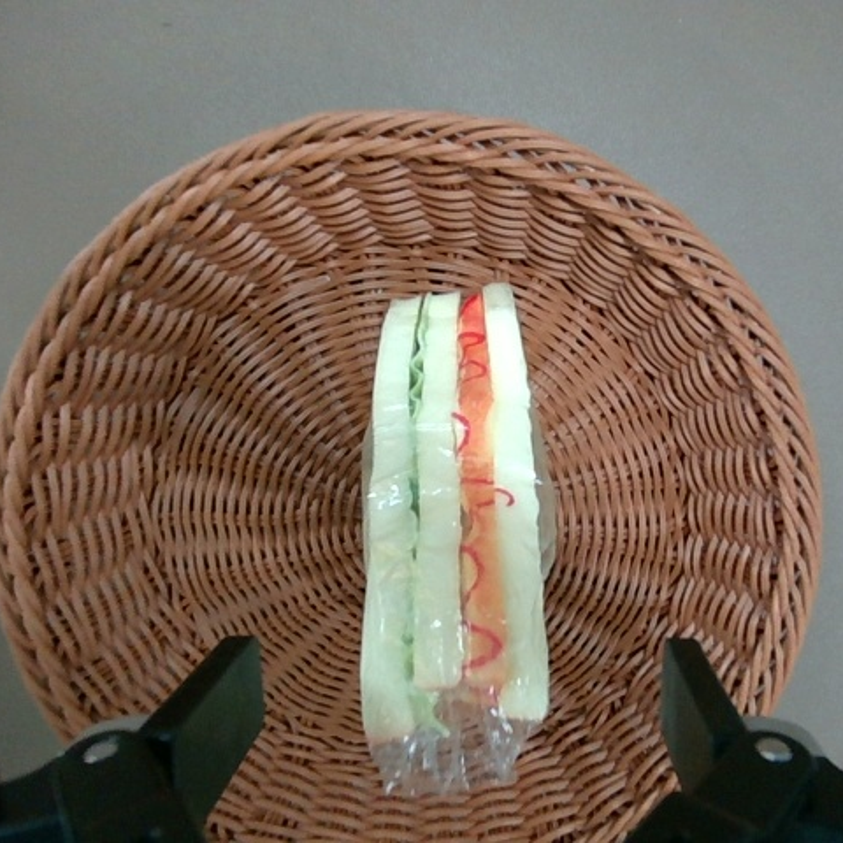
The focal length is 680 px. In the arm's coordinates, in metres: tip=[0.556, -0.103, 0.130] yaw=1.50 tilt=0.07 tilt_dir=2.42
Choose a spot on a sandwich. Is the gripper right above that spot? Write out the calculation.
Sandwich: at (455, 545)
Spot straight below the gripper: (468, 635)
Error right in the picture ≈ -0.002 m
Error up in the picture ≈ 0.020 m
Picture right, in the arm's axes = (cos(yaw), sin(yaw)) = (cos(1.50), sin(1.50)) = (0.071, 0.997)
Picture up, in the arm's axes = (-sin(yaw), cos(yaw)) = (-0.997, 0.071)
Move = error right × picture right + error up × picture up = -0.002 × (0.071, 0.997) + 0.020 × (-0.997, 0.071) = (-0.020, -0.001) m
New position = tip + move = (0.556, -0.103) + (-0.020, -0.001) = (0.536, -0.104) m
Length of the move = √((-0.020)² + (-0.001)²) = 0.02002 m
Lined up (within 0.02 m)? 0.02002 ≥ 0.02, so no
